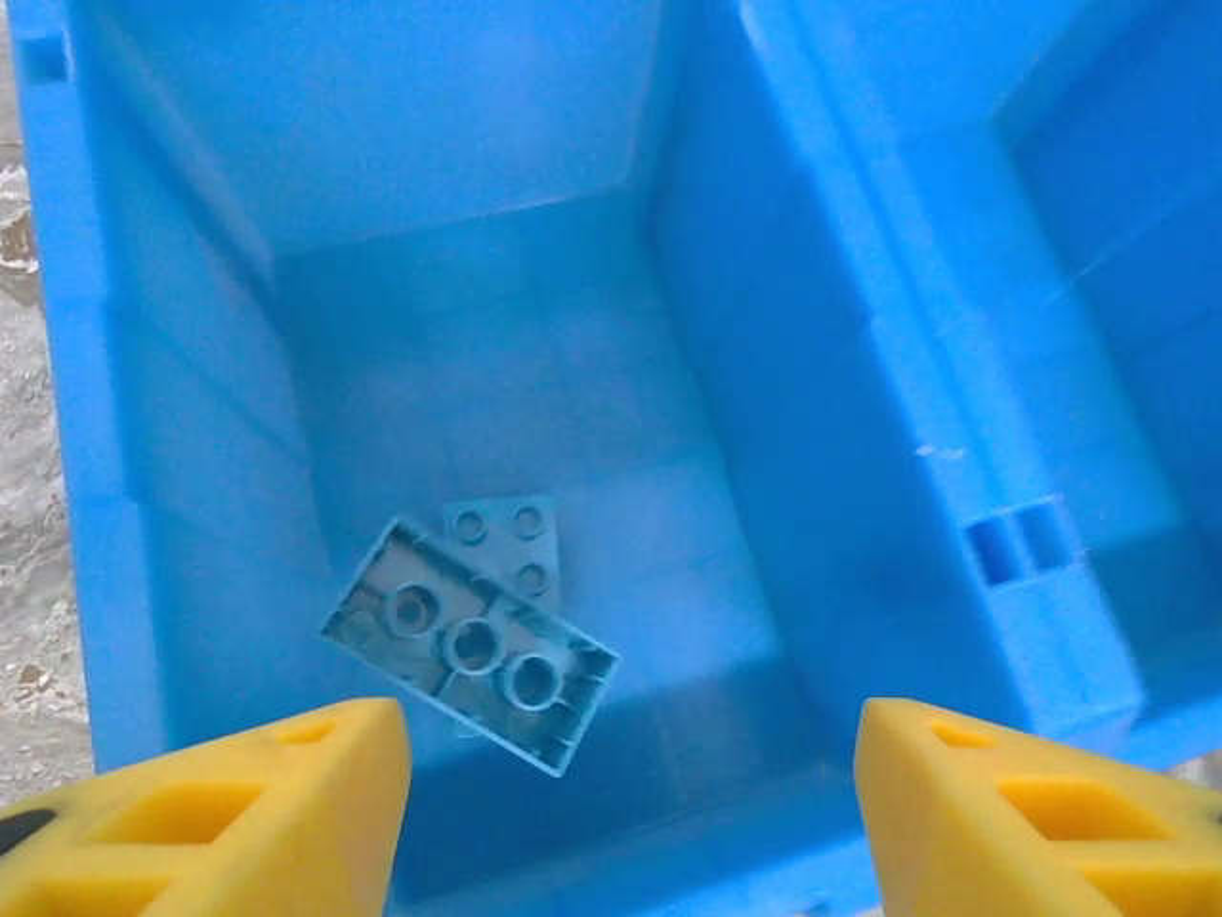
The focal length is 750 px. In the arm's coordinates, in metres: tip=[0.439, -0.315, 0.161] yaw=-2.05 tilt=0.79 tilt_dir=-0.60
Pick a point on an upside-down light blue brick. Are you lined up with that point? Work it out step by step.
Upside-down light blue brick: at (468, 642)
Going straight down, the gripper lands at: (581, 730)
Offset right in the image ≈ -0.029 m
Offset up in the image ≈ 0.021 m
Image right, in the arm's axes = (cos(yaw), sin(yaw)) = (cos(-2.05), sin(-2.05)) = (-0.461, -0.887)
Image up, in the arm's axes = (-sin(yaw), cos(yaw)) = (0.887, -0.461)
Move = offset right × image right + offset up × image up = -0.029 × (-0.461, -0.887) + 0.021 × (0.887, -0.461) = (0.032, 0.016) m
Target = tip + move = (0.439, -0.315) + (0.032, 0.016) = (0.471, -0.299) m
Length of the move = √(0.032² + 0.016²) = 0.036 m
Lined up (within 0.02 m)? 0.036 ≥ 0.02, so no
